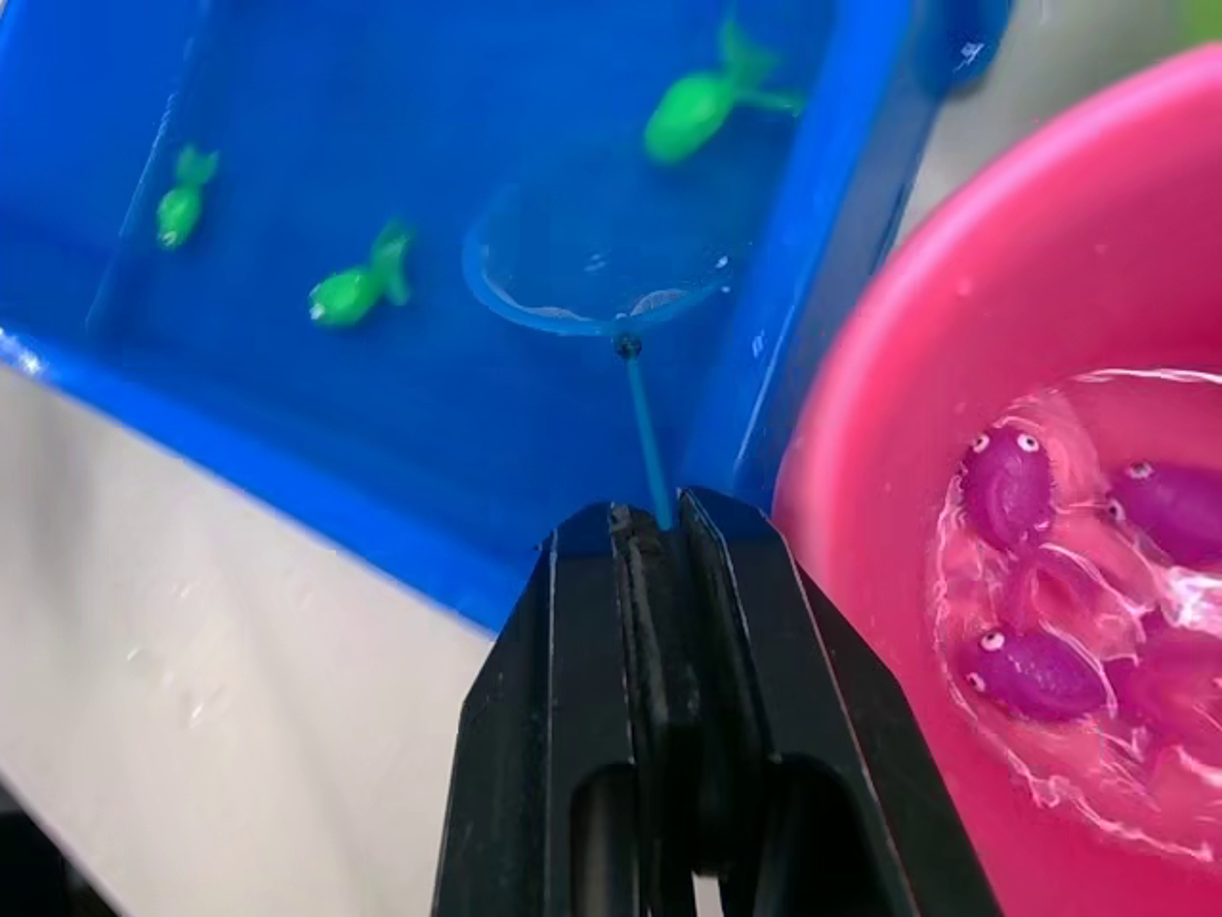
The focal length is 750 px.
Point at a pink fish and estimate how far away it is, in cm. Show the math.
Pixel: (1033, 673)
Endpoints: (958, 665), (1103, 684)
Span in pixels = √((1103 − 958)² + (684 − 665)²) = 146 px
Physical span ≈ 2.5 cm
Depth = focal length × physical span / span in pixels = 750 × 2.5 / 146 = 12.8 cm
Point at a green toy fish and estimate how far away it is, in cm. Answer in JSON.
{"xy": [340, 300], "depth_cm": 22.3}
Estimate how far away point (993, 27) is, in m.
0.16
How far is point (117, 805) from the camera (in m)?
0.29
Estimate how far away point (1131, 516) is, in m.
0.14
